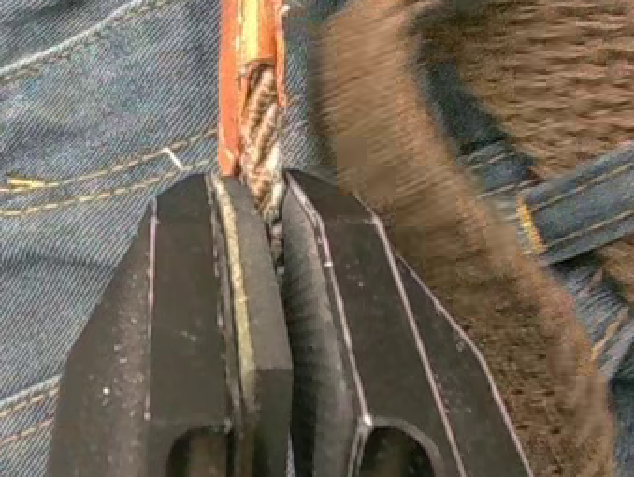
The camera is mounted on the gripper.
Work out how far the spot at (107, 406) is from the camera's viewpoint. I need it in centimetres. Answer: 6.0 centimeters from the camera.
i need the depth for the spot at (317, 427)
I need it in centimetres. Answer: Its depth is about 6.9 centimeters.
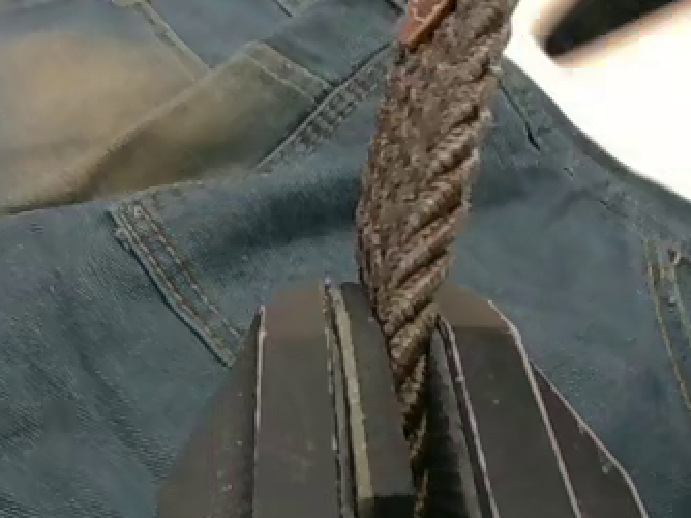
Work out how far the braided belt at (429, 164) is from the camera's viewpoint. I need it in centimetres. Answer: 7.9 centimeters from the camera.
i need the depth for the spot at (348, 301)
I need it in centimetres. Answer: Its depth is about 8.2 centimeters.
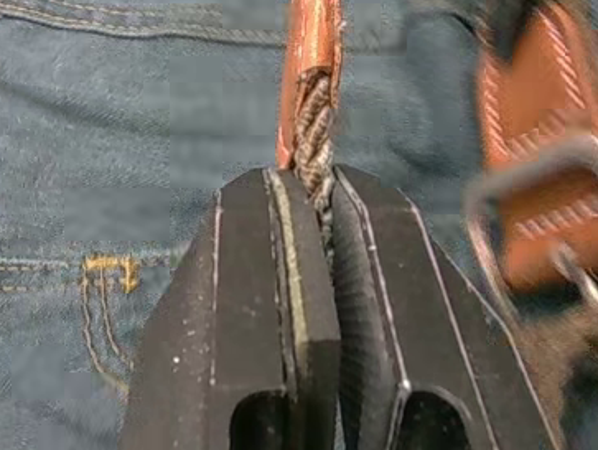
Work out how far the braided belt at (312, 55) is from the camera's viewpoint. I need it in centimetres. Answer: 9.1 centimeters from the camera.
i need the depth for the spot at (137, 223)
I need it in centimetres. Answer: Its depth is about 18.0 centimeters.
